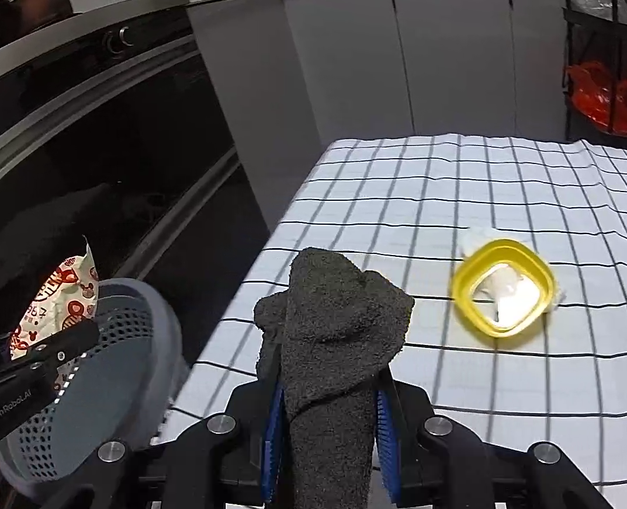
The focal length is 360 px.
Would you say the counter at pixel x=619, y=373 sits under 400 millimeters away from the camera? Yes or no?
Yes.

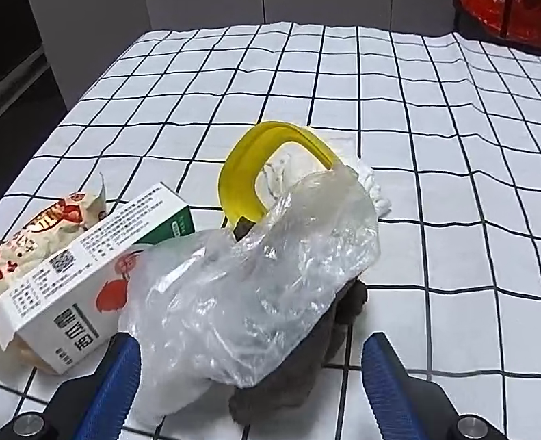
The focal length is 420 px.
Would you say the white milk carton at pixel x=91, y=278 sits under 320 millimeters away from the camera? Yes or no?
Yes.

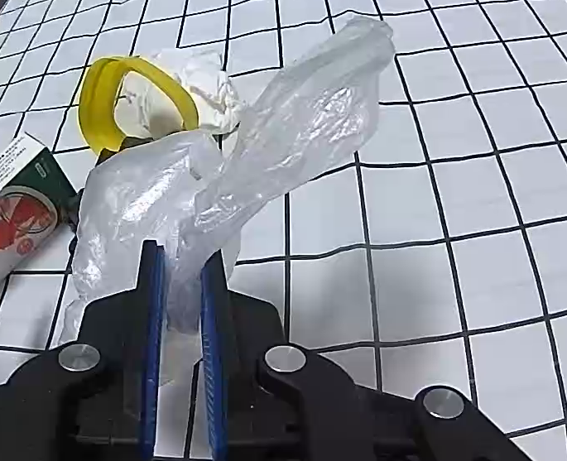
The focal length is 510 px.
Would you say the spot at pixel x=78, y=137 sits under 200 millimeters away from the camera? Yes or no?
No.

